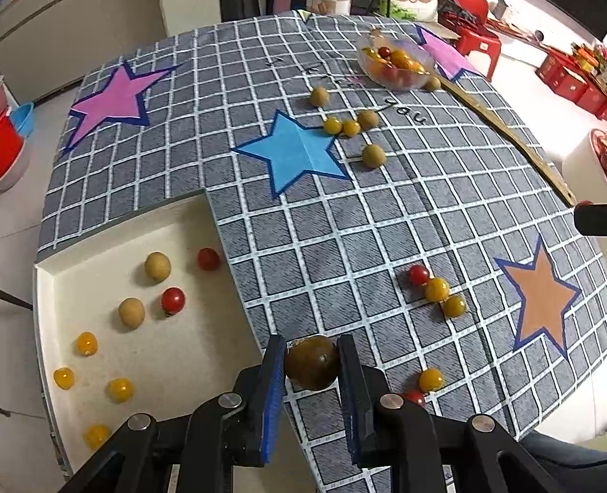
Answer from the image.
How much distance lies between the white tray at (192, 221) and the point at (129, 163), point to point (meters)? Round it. 0.14
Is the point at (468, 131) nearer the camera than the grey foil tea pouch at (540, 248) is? Not in view.
